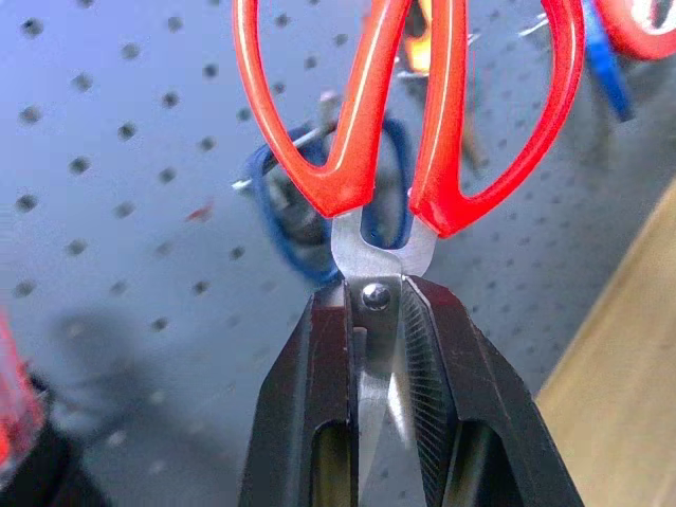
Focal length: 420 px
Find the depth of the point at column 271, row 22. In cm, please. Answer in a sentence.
Measured from the camera, the point at column 271, row 22 is 20.5 centimetres away.
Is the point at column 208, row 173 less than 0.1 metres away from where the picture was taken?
No.
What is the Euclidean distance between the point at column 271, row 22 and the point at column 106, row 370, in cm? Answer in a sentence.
In the real scene, the point at column 271, row 22 and the point at column 106, row 370 are separated by 18.4 centimetres, point to point.
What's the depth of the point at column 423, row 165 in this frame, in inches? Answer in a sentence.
Looking through the camera, the point at column 423, row 165 is about 3.7 inches away.
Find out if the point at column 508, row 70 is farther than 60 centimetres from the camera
No.
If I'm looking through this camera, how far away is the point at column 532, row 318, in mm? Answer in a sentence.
In this image, the depth of the point at column 532, row 318 is roughly 341 millimetres.
